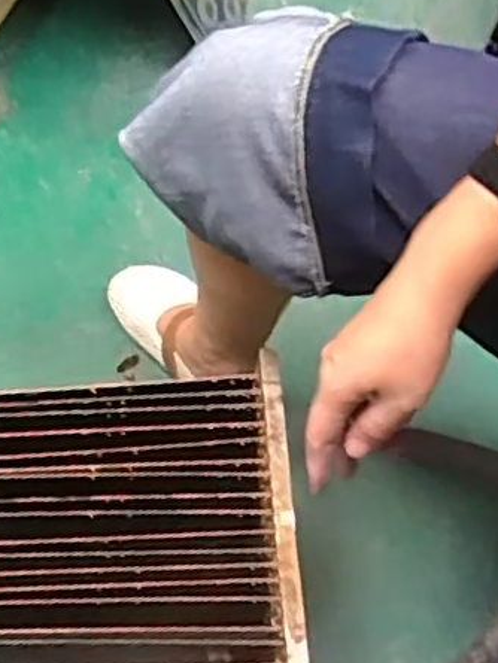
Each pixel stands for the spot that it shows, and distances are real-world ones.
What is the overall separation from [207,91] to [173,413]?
25.8 centimetres

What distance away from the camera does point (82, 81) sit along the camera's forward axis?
1.14m

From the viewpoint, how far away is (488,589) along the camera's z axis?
35.65 inches

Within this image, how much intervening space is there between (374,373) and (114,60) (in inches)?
31.83

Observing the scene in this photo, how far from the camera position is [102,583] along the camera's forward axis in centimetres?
63.8

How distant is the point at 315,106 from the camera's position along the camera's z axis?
54.1 centimetres

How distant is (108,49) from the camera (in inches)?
45.76

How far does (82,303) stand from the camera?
1.01 metres

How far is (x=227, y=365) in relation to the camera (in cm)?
85.1

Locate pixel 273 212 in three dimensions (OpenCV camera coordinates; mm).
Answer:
(14, -78, 584)

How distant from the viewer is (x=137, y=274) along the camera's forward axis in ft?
3.21

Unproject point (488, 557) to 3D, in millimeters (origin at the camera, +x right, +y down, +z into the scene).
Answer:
(234, 226, 919)

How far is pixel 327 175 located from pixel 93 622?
0.35m

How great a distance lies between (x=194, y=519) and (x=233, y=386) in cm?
11.4

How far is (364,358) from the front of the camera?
0.50 metres

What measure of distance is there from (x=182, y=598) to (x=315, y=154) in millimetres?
328

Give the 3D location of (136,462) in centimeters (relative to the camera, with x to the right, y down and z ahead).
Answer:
(-8.9, 10.2, 68.0)
